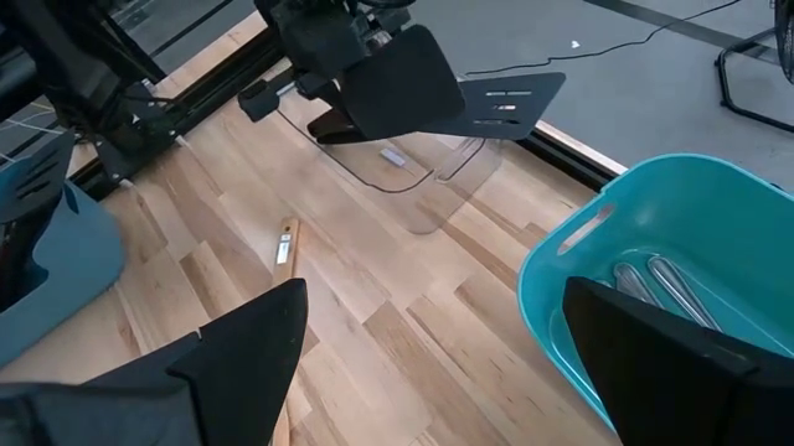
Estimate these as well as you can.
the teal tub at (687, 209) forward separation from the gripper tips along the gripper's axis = 0.215m
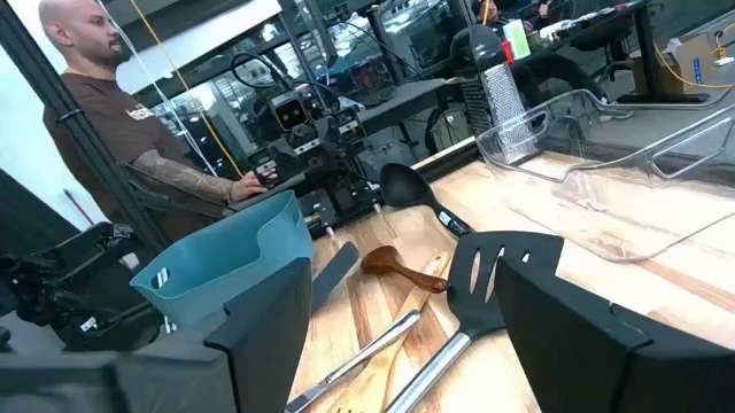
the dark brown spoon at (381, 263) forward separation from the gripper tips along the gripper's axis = 0.360m
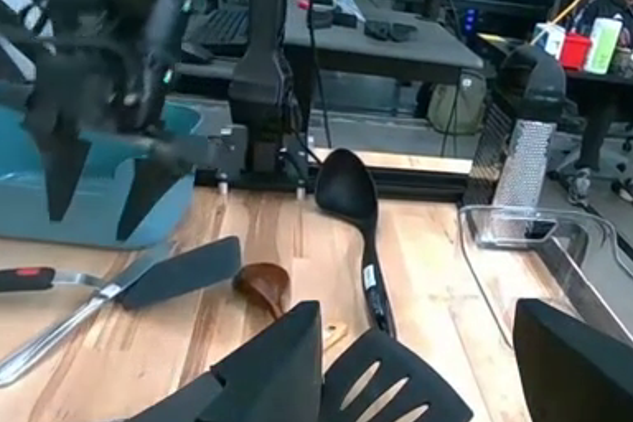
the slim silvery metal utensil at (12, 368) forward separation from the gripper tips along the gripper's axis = 0.259m
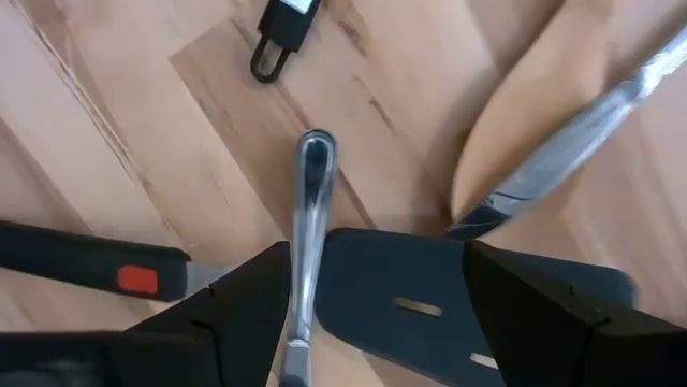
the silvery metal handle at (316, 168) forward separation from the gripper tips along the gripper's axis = 0.076m
